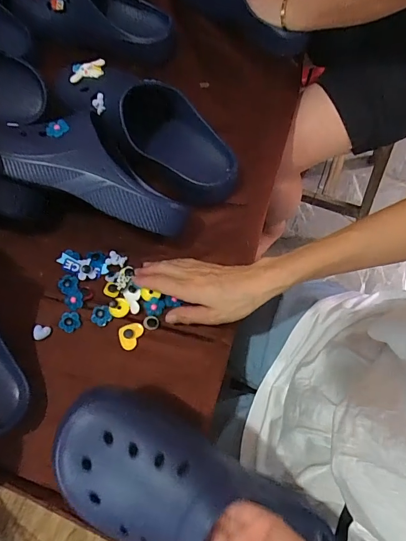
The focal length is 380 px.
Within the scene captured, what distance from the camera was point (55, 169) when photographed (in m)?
0.427

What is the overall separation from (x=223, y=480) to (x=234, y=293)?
177mm

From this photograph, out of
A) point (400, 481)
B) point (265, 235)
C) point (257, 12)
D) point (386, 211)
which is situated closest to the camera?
point (400, 481)

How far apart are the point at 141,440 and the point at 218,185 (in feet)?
1.076

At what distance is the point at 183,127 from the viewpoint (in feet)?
1.740

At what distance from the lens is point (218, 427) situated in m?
0.515

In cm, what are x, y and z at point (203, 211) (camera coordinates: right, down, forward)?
(0.1, -8.2, 53.1)

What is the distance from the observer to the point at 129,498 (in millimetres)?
307

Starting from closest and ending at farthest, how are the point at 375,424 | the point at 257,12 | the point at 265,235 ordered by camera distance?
the point at 375,424
the point at 257,12
the point at 265,235

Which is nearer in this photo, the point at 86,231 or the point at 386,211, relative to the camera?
the point at 386,211

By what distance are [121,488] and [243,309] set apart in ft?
0.662

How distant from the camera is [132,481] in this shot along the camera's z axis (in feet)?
1.009

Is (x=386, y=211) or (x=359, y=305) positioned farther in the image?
(x=359, y=305)

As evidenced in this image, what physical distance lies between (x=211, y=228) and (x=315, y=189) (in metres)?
0.917

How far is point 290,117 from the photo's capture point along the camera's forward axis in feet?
2.061

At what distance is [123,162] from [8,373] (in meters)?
0.298

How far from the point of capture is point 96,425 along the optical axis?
1.024 ft

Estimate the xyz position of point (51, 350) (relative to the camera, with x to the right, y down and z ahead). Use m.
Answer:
(-0.181, 0.096, 0.457)

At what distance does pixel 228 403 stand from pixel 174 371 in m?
0.148

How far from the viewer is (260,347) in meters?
0.555

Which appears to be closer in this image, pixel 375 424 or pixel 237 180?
pixel 375 424

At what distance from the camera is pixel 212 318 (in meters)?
0.416

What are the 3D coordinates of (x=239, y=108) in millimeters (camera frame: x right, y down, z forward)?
(60, -263, 621)
